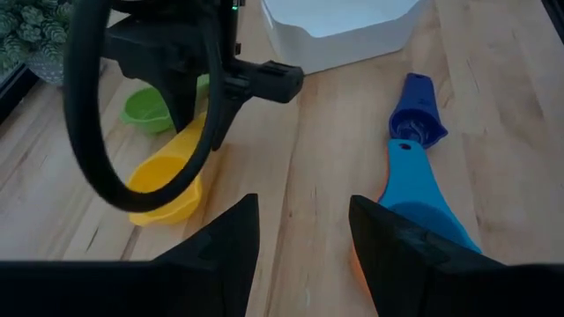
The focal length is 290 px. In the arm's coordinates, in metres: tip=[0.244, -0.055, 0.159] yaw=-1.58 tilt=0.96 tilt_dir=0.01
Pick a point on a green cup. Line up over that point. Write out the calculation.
Green cup: at (144, 107)
Spot straight below the gripper: (302, 294)
Gap right in the image ≈ -0.188 m
Gap up in the image ≈ 0.207 m
Image right, in the arm's axes = (cos(yaw), sin(yaw)) = (cos(-1.58), sin(-1.58)) = (-0.009, -1.000)
Image up, in the arm's axes = (-sin(yaw), cos(yaw)) = (1.000, -0.009)
Move = gap right × image right + gap up × image up = -0.188 × (-0.009, -1.000) + 0.207 × (1.000, -0.009) = (0.209, 0.186) m
Goal = tip + move = (0.244, -0.055) + (0.209, 0.186) = (0.453, 0.131) m
Distance to move = √(0.209² + 0.186²) = 0.280 m
Lined up before the move (within 0.02 m)? 0.280 ≥ 0.02, so no
